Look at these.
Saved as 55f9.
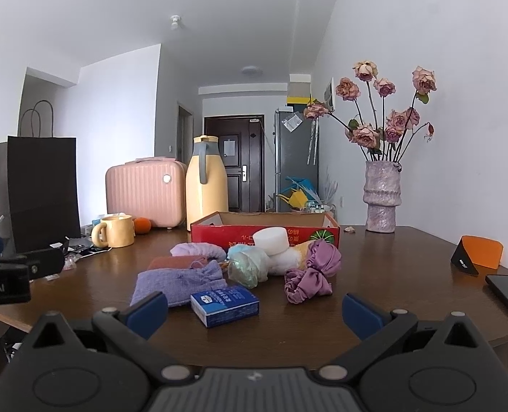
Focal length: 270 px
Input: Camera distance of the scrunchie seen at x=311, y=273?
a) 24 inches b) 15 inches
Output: b) 15 inches
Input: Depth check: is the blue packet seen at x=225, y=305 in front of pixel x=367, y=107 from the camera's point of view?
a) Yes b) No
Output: a) Yes
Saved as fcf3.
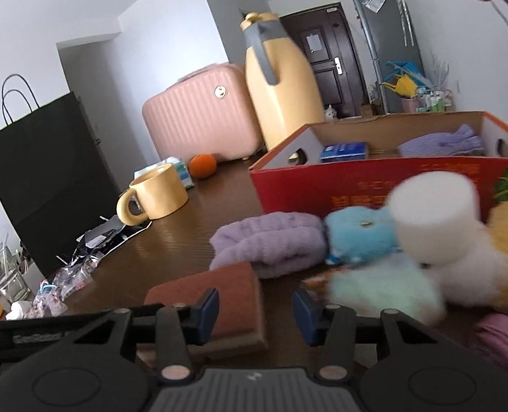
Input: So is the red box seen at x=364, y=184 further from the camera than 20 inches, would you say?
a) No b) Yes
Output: a) No
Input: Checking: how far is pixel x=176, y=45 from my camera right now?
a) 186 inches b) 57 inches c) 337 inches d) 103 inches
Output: d) 103 inches
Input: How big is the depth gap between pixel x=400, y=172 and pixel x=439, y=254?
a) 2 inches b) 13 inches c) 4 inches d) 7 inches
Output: c) 4 inches
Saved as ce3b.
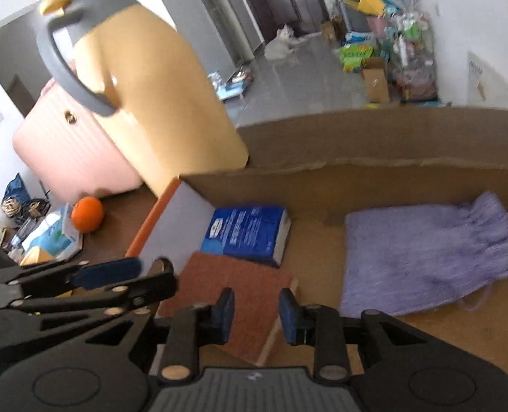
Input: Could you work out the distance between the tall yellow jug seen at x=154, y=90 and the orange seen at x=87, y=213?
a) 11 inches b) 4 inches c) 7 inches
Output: a) 11 inches
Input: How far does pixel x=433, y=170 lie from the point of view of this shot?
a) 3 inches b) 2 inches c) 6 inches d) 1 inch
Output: c) 6 inches
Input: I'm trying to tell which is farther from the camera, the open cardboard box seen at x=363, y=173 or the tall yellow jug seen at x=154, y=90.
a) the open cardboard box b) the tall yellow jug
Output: b) the tall yellow jug
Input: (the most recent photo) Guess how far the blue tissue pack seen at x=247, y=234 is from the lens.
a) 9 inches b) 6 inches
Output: a) 9 inches
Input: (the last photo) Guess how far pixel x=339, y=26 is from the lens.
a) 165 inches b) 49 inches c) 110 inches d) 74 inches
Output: c) 110 inches
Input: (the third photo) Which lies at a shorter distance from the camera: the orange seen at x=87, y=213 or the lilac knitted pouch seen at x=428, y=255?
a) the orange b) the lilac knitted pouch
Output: b) the lilac knitted pouch
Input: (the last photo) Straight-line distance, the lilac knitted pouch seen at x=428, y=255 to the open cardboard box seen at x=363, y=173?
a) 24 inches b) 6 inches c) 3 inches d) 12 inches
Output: c) 3 inches
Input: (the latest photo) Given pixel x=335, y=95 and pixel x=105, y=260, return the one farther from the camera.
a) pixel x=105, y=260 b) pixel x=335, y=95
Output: b) pixel x=335, y=95
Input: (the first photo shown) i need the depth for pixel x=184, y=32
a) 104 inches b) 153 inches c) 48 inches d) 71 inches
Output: a) 104 inches
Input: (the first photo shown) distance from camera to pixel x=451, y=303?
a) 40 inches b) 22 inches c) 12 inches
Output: c) 12 inches
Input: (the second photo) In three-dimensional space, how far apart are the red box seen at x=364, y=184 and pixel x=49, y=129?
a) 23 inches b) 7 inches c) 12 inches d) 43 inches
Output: a) 23 inches
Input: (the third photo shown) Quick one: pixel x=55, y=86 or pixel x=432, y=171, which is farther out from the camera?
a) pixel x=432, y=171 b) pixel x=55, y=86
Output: b) pixel x=55, y=86
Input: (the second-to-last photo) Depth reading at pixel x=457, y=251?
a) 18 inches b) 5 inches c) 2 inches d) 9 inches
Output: b) 5 inches
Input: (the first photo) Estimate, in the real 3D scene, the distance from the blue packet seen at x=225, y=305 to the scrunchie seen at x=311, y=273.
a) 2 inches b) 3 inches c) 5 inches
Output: c) 5 inches
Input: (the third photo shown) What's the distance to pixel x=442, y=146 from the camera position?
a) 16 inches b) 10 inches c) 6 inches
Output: b) 10 inches
